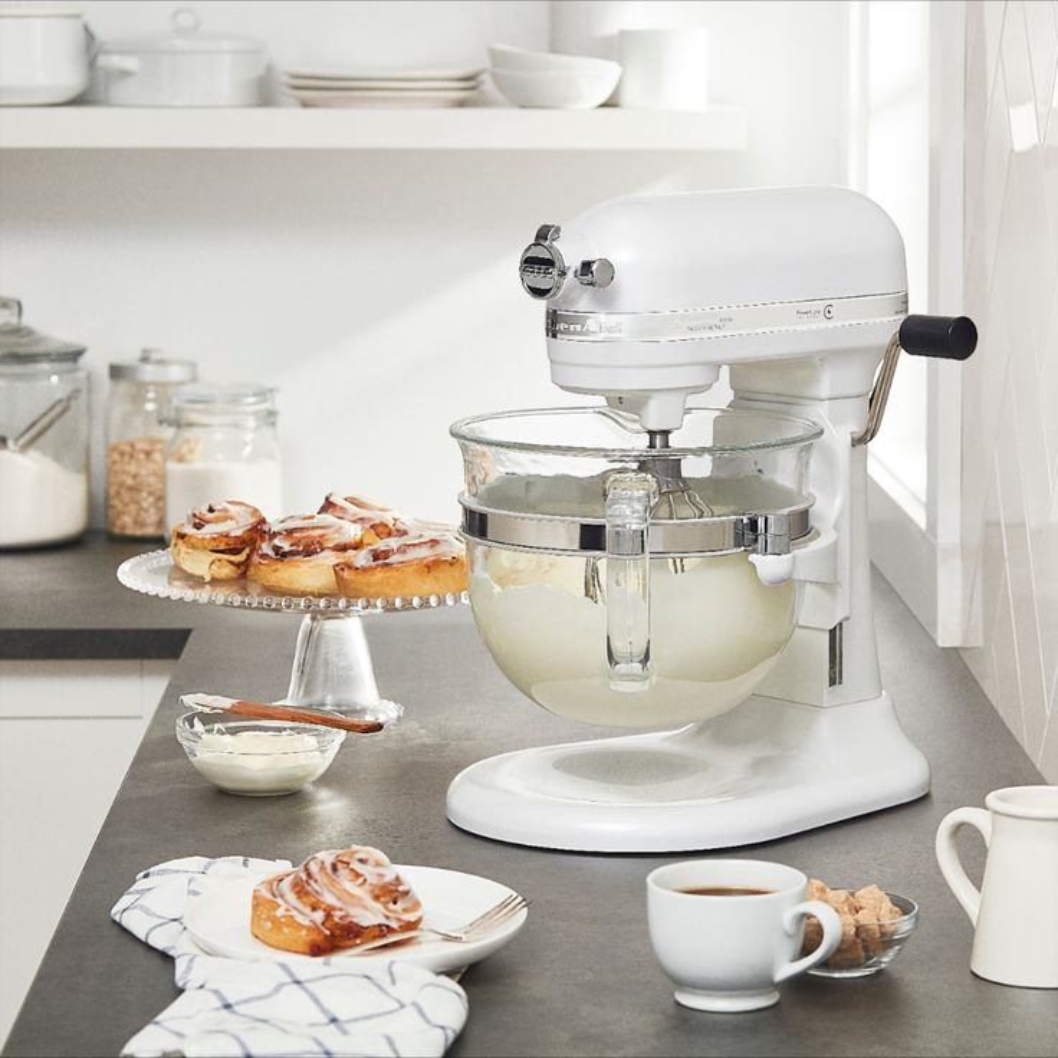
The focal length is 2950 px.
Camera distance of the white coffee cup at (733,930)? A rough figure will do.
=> 165 centimetres
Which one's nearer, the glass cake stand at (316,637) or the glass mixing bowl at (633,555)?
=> the glass mixing bowl
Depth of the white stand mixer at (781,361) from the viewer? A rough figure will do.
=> 203 centimetres
